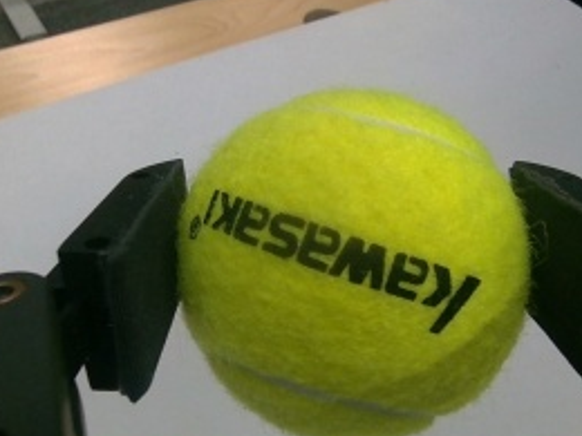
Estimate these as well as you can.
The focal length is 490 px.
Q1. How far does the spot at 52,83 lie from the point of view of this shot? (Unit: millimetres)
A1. 390mm

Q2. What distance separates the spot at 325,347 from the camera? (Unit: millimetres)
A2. 82mm

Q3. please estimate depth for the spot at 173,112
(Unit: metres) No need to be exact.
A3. 0.35m

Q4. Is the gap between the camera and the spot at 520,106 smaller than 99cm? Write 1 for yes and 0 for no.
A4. 1

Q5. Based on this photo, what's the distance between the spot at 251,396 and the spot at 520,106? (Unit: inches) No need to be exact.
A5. 15in

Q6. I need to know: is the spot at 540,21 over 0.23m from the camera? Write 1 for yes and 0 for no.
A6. 1

